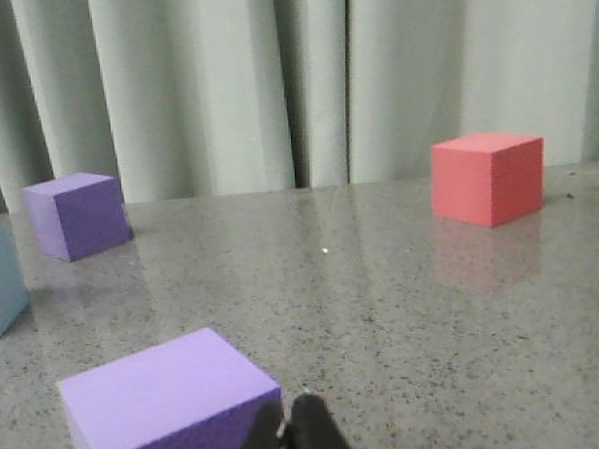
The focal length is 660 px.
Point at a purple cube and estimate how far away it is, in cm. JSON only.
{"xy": [76, 211], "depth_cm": 55.8}
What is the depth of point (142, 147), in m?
0.719
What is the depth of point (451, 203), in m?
0.536
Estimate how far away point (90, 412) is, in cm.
21.7
